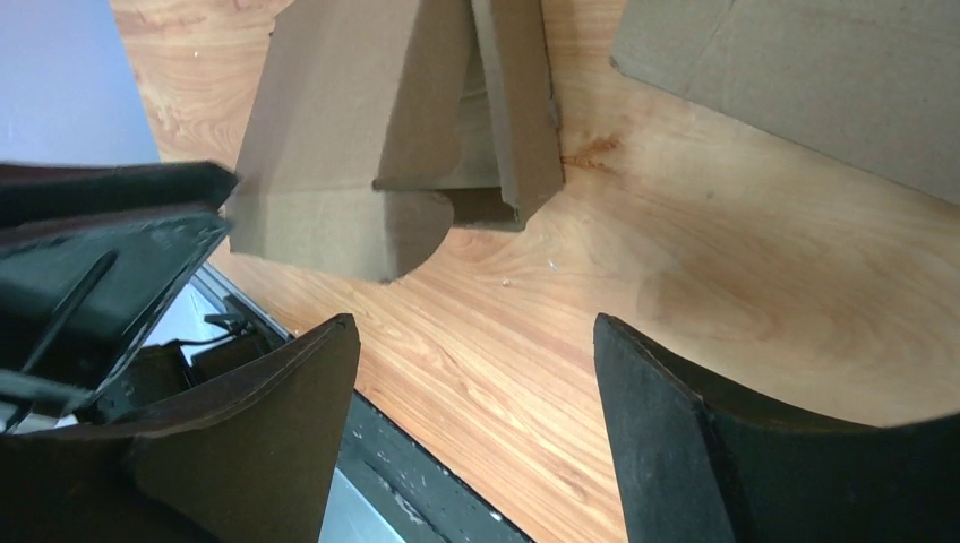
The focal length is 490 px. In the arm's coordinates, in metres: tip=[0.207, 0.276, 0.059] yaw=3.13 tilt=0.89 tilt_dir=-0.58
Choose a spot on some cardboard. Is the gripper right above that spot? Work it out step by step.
Cardboard: pixel (401, 147)
Spot straight below the gripper: (553, 278)
Gap right in the image ~ -0.006 m
Gap up in the image ~ 0.056 m
Image right, in the arm's axes = (cos(yaw), sin(yaw)) = (cos(3.13), sin(3.13)) = (-1.000, 0.012)
Image up, in the arm's axes = (-sin(yaw), cos(yaw)) = (-0.012, -1.000)
Move = gap right * image right + gap up * image up = -0.006 * (-1.000, 0.012) + 0.056 * (-0.012, -1.000) = (0.005, -0.056) m
Target = tip + move = (0.207, 0.276) + (0.005, -0.056) = (0.212, 0.220) m
Distance to move = sqrt(0.005**2 + (-0.056)**2) = 0.056 m
Lined up (within 0.02 m)? 0.056 >= 0.02, so no
